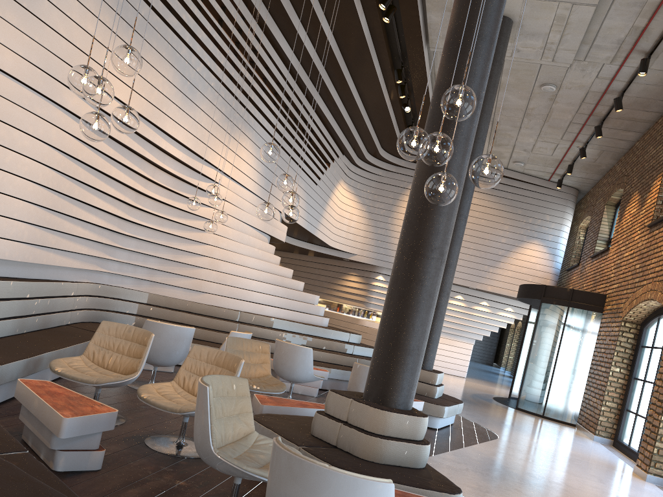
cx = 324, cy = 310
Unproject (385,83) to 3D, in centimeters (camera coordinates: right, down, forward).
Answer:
(123, -460, 1160)

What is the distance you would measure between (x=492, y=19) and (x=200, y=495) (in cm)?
382

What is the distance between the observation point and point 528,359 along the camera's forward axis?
12376mm

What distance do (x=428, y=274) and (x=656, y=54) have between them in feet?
23.8

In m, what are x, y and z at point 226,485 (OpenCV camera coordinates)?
(-0.66, 1.18, 3.84)

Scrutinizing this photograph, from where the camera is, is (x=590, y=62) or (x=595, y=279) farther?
(x=595, y=279)

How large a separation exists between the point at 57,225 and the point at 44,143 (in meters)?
0.87

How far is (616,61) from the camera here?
9.14 m

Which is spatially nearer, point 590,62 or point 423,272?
point 423,272

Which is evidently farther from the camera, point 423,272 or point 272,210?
point 272,210

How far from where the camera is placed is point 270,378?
6.17 m

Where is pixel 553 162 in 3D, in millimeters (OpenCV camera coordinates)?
(5867, -3780, 14623)

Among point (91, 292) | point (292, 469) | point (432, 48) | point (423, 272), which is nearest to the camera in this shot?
point (292, 469)

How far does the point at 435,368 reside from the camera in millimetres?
17843

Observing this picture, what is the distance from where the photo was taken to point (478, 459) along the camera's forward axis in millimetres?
6448

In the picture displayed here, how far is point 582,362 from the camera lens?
11.7 metres

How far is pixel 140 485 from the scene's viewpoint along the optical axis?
137 inches

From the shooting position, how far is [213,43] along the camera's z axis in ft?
24.5

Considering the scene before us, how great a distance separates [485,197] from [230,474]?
14722 mm

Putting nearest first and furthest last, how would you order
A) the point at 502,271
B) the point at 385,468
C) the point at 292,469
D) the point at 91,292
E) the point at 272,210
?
the point at 292,469, the point at 385,468, the point at 272,210, the point at 91,292, the point at 502,271

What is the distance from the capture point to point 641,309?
964 cm

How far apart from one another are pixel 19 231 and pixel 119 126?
2204mm

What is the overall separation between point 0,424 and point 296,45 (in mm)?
7791
